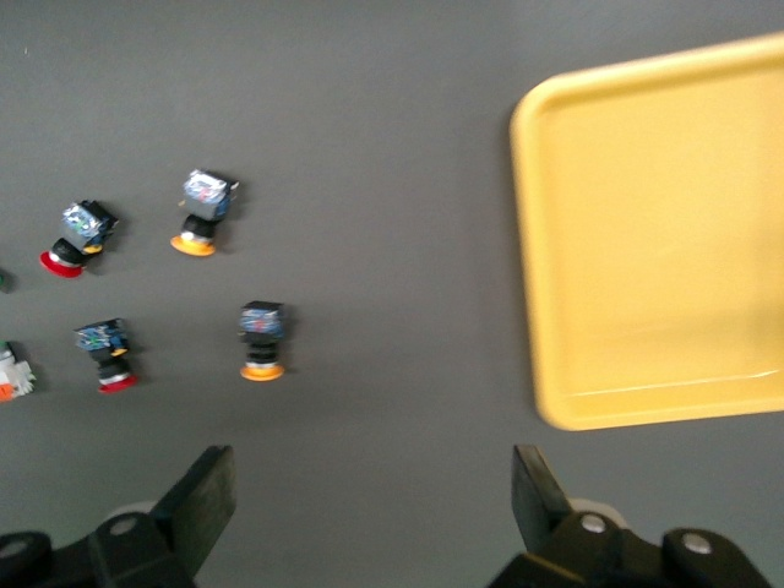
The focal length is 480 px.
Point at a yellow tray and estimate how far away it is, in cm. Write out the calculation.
Position in the image: (649, 159)
Opposite edges: (644, 60), (679, 419)
Span in the image = sqrt((679 - 644)^2 + (419 - 60)^2) = 361 px
Actual span ≈ 33.6 cm
Depth = focal length * actual span / span in the image = 480 * 33.6 / 361 = 44.7 cm
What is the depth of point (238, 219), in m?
0.48
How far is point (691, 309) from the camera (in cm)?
46.0
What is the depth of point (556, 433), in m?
0.52
